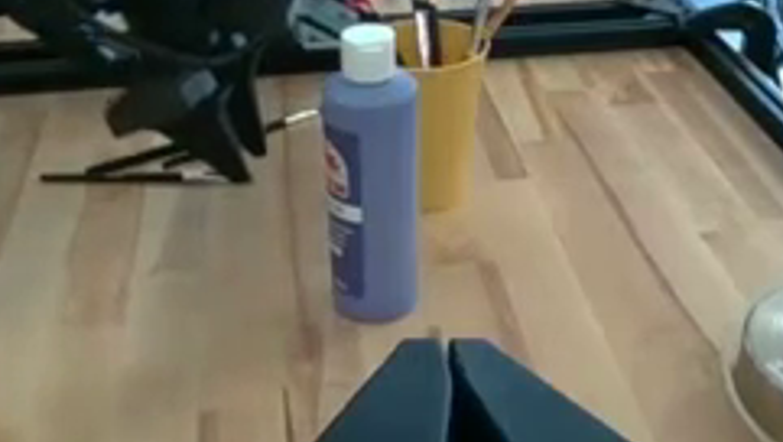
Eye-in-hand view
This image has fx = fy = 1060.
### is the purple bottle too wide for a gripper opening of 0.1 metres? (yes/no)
No

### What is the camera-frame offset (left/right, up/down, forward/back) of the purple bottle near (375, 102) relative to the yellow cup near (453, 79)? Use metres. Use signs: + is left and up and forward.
[0.048, -0.026, -0.115]

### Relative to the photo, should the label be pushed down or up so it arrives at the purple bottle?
up

